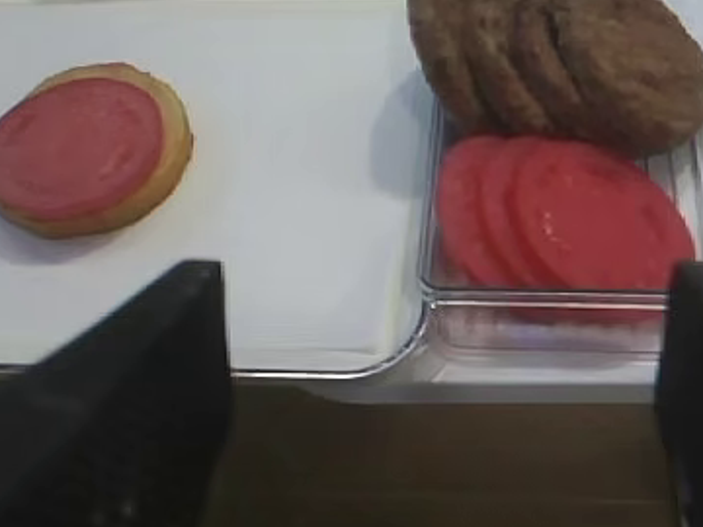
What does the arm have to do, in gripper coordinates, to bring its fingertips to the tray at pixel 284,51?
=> 0.084 m left; 0.076 m down; 0.377 m forward
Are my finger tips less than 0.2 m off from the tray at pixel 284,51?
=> no
